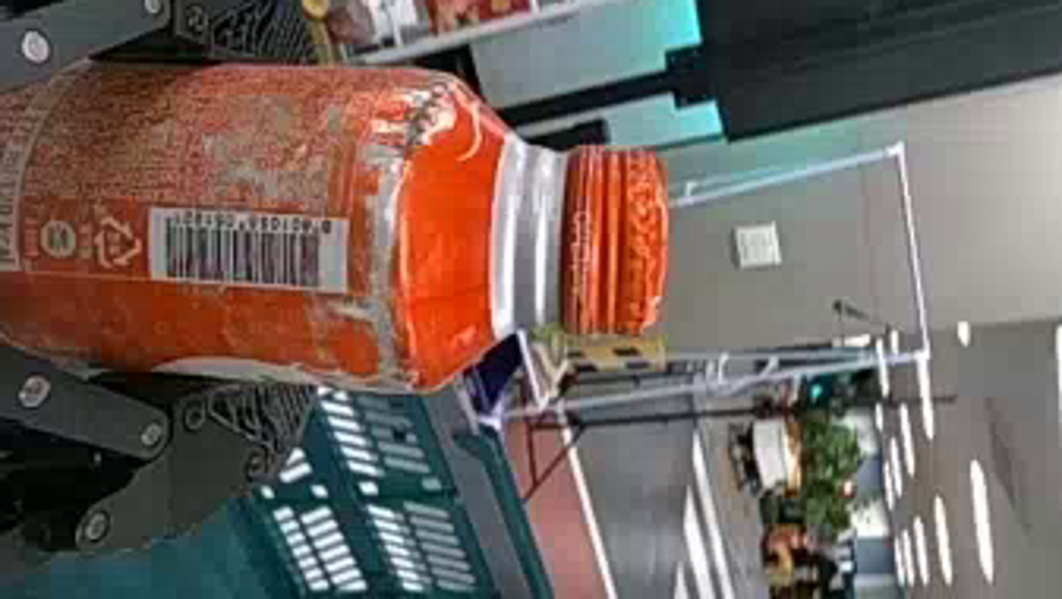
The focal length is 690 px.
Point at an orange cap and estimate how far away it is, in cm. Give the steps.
Location: (616, 215)
Endpoints: (614, 152), (614, 332)
Size in pixels = 332 - 152 = 180 px
Actual size ~ 3.3 cm
Depth = focal length * actual size / size in pixels = 690 * 3.3 / 180 = 12.7 cm
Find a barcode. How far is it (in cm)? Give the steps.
Location: (215, 247)
Endpoints: (245, 285), (250, 216)
Size in pixels = sqrt((250 - 245)**2 + (285 - 216)**2) = 69 px
Actual size ~ 1.2 cm
Depth = focal length * actual size / size in pixels = 690 * 1.2 / 69 = 12.0 cm
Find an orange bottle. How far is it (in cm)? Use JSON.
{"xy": [291, 225], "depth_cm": 11.2}
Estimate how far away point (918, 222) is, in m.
2.008
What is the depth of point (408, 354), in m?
0.114
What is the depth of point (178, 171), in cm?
11.8
